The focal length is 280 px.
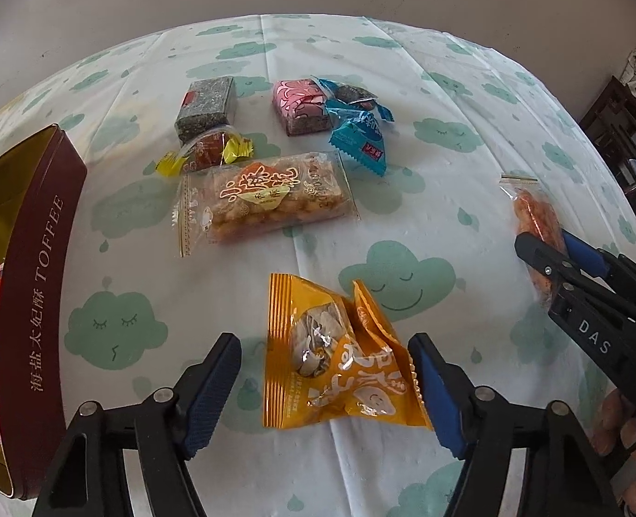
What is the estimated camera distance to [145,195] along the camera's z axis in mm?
158

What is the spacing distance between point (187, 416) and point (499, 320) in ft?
0.534

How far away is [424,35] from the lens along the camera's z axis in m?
0.361

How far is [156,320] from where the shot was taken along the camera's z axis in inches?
4.92

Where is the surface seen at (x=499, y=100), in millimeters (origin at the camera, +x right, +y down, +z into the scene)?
(235, -208, 273)

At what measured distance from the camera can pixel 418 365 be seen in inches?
3.74

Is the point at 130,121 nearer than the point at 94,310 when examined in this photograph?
No

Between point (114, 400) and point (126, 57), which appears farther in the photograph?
point (126, 57)

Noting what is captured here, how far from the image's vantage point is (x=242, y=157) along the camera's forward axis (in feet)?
0.501

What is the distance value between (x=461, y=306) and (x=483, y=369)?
0.038 meters

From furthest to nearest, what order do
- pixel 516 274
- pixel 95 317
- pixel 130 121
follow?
pixel 130 121 > pixel 516 274 > pixel 95 317

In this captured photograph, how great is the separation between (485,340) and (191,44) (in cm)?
44.5

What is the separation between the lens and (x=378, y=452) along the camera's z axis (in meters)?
0.107

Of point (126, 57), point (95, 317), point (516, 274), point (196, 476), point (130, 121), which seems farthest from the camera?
point (126, 57)

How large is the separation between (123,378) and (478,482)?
0.150 metres

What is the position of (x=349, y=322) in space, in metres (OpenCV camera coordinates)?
(0.012, 0.024, 0.107)

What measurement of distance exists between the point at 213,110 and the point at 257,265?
0.109m

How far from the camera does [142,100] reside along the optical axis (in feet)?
0.680

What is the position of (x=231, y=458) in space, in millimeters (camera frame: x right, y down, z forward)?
(-40, 89, 100)

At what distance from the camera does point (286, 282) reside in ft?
0.403

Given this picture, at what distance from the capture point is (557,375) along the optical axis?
12.5 centimetres

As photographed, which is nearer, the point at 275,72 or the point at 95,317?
the point at 95,317
